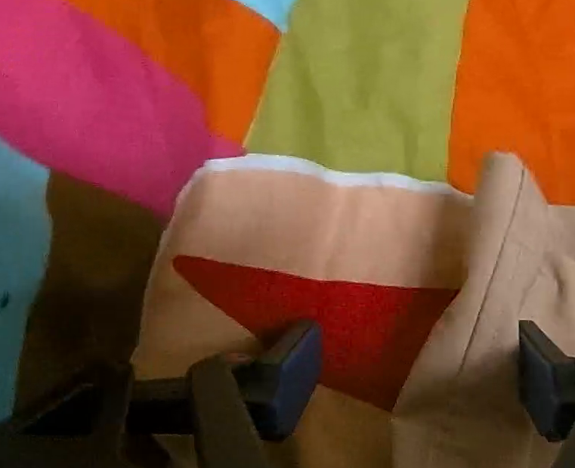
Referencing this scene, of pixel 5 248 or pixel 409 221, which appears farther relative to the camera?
pixel 409 221

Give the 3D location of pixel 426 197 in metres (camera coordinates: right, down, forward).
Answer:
(0.045, -0.012, 0.176)

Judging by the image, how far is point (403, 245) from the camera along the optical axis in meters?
0.169

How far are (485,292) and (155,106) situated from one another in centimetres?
9.1

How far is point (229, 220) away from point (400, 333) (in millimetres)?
58

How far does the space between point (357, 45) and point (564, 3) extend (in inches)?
5.68

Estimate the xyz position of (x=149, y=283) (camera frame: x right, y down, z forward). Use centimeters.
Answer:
(-3.3, 1.2, 13.1)

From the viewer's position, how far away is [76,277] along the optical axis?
10.6 cm

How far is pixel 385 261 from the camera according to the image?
16.6 cm

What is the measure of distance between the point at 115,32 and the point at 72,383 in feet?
0.249

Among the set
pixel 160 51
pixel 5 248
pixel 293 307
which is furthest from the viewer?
pixel 293 307

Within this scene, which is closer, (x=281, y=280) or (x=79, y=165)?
(x=79, y=165)

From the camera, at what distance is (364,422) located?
0.141 metres

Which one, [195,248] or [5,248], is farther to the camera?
[195,248]

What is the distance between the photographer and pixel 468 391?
0.123 meters

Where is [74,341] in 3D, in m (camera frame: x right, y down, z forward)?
(-0.044, 0.022, 0.106)

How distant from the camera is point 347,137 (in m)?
0.176

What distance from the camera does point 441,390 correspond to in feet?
0.410

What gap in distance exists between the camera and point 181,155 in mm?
137

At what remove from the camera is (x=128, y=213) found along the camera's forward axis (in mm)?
118

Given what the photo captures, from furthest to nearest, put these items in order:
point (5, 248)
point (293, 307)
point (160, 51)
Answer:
point (293, 307) > point (160, 51) > point (5, 248)

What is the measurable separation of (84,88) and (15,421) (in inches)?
2.61

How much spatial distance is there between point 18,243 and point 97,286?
0.074ft
